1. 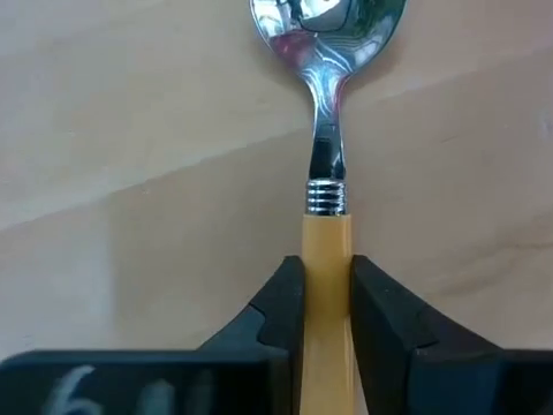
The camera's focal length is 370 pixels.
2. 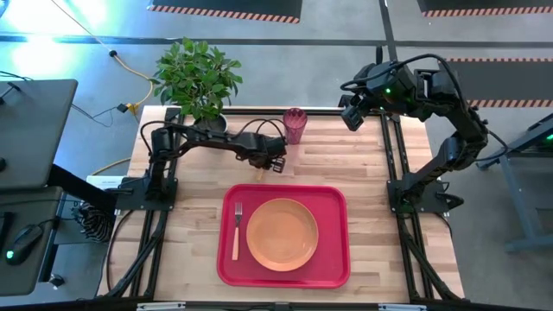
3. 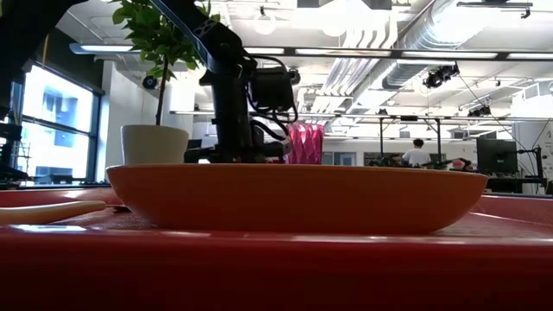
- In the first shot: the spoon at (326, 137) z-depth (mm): 97
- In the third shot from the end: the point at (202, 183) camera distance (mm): 103
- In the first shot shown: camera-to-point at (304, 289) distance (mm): 91
